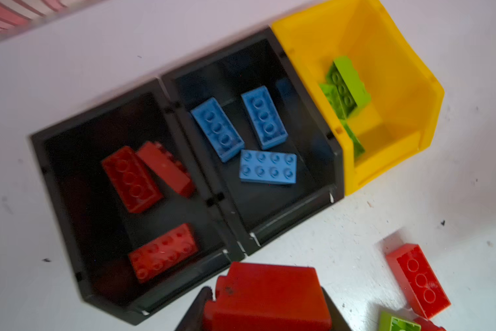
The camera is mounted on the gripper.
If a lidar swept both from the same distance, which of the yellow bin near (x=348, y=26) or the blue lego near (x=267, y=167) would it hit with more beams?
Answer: The yellow bin.
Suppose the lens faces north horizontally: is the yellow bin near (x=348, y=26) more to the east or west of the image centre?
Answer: East.
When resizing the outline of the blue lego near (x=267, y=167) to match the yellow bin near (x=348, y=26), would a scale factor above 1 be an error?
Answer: No.
